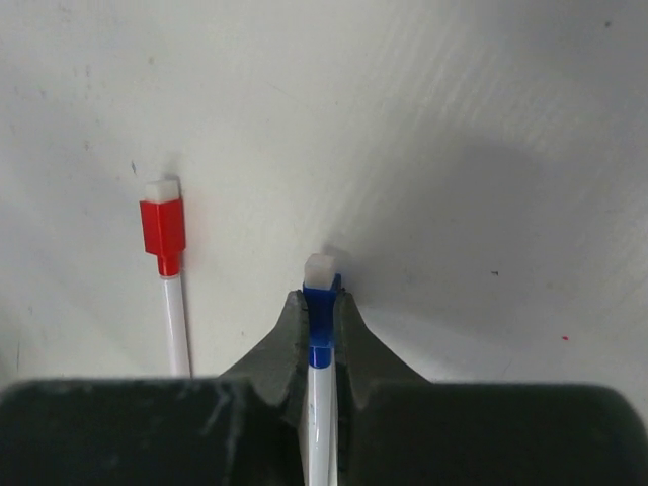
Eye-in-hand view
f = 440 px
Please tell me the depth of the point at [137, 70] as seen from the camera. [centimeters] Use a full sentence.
The point at [137, 70] has a depth from the camera of 17.9 cm.
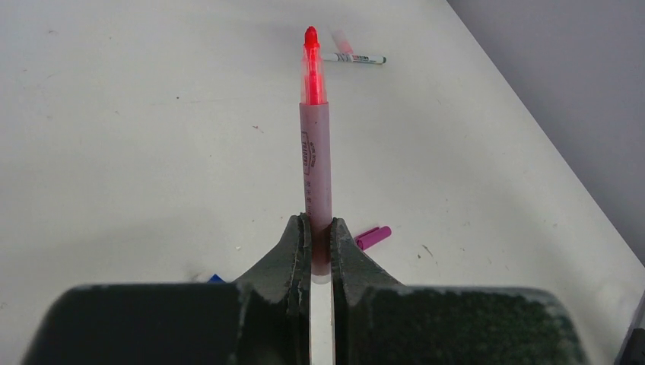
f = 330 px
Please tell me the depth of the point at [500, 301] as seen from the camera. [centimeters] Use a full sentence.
The point at [500, 301] has a depth from the camera of 3.3 cm.
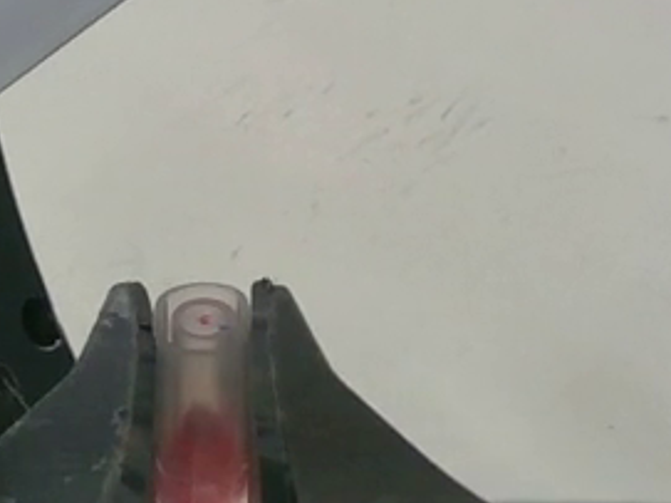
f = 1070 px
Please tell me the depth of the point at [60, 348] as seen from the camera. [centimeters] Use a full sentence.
The point at [60, 348] has a depth from the camera of 17.7 cm.
